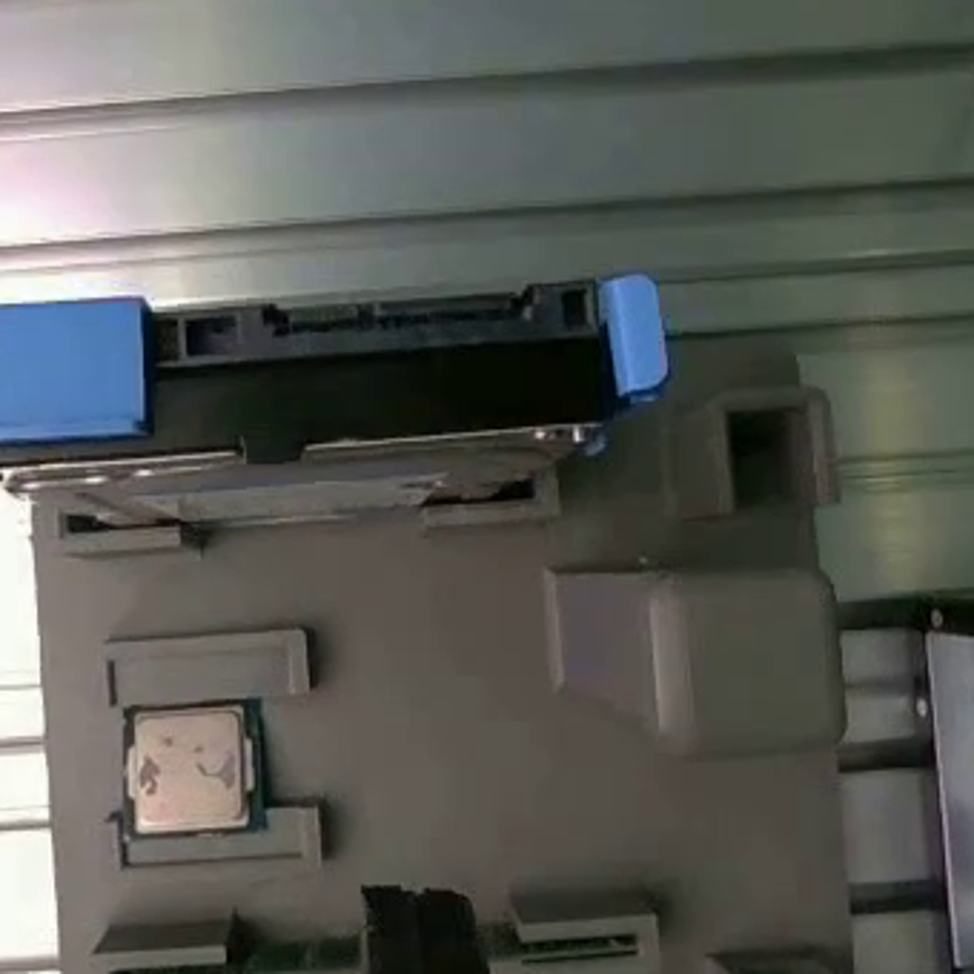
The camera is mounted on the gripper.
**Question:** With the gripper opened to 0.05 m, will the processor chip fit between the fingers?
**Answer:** yes

